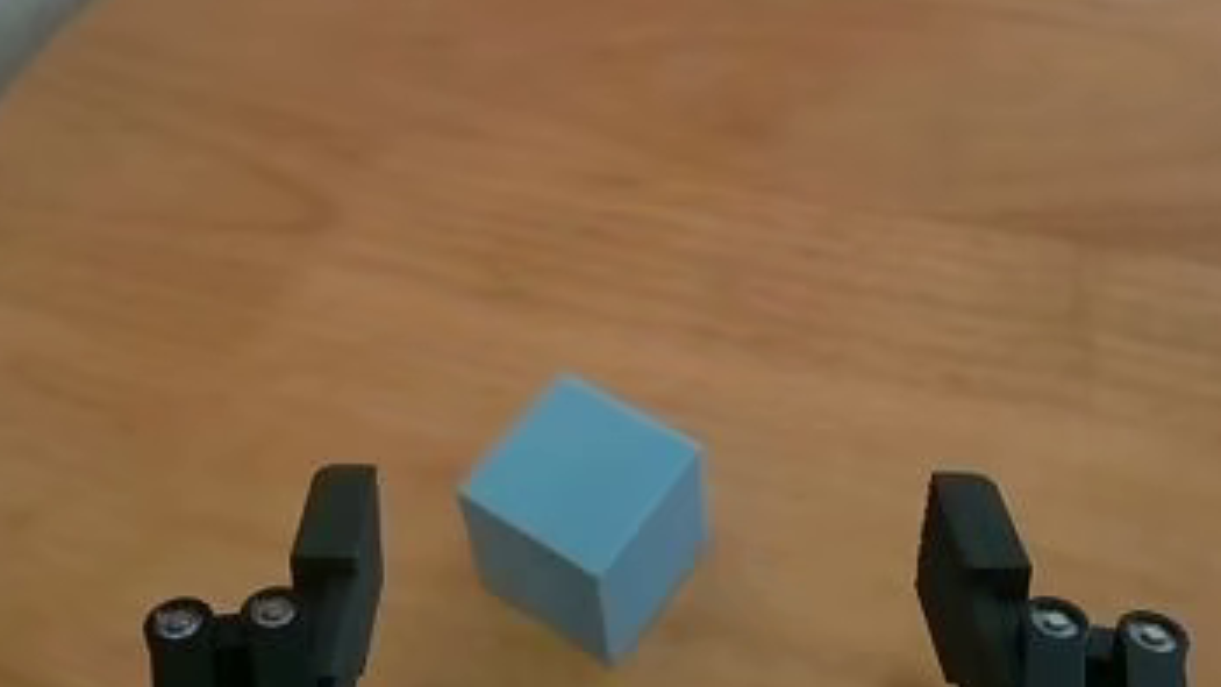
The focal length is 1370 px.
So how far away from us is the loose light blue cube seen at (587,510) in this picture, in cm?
Close to 22 cm.

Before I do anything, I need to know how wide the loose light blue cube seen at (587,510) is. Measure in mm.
Somewhere near 42 mm.

